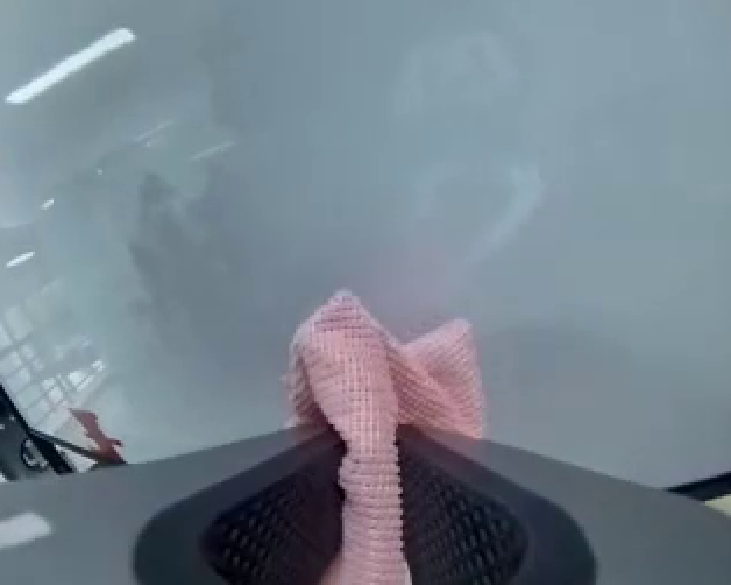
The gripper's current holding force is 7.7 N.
**Question:** How far into the scene is the pink cloth at (378, 404), counting from the camera? Roughly is fine. Answer in a sentence.
**Answer:** The image puts the pink cloth at (378, 404) at a depth of 0.11 m.

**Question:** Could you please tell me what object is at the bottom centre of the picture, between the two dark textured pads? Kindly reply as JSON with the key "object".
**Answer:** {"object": "pink cloth"}

**Question:** Give an estimate of the distance between the pink cloth at (378, 404) and point (655, 134). Roughly is fine. Answer in a sentence.
**Answer:** The estimated distance from point (655, 134) to the pink cloth at (378, 404) is 0.13 m.

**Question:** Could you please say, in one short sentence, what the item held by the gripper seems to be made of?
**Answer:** It seems to be made of soft, woven fabric.

**Question:** How far away does point (655, 134) sit from the point where this was shot? Roughly is fine. Tell me briefly.
**Answer:** Looking through the camera, point (655, 134) is about 0.09 m away.

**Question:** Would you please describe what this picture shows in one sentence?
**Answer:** A gripper with dark textured pads holds a bunched-up pink cloth against a smooth, shiny grey surface that reflects bright lights.

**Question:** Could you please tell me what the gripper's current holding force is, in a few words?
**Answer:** 7.7 N

**Question:** Range to point (571, 278)? Roughly is fine. Answer in a sentence.
**Answer:** As far as I can tell, point (571, 278) is 0.12 m from the camera.

